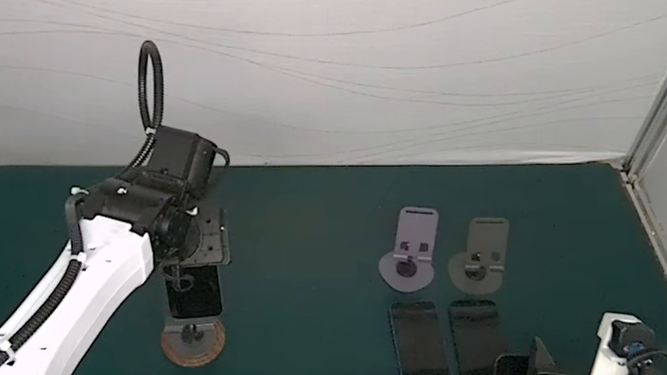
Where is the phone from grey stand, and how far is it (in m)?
(471, 320), 1.037 m
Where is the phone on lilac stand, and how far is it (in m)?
(423, 355), 0.993 m
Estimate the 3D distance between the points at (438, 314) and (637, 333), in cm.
40.0
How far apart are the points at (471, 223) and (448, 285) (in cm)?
12.0
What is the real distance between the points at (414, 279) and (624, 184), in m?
0.47
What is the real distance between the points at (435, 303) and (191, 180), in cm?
51.3
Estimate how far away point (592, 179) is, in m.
1.26
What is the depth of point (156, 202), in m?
0.61
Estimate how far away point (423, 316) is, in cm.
103.7
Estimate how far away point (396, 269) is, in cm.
110.2
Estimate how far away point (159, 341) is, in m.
1.02
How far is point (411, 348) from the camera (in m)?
1.00
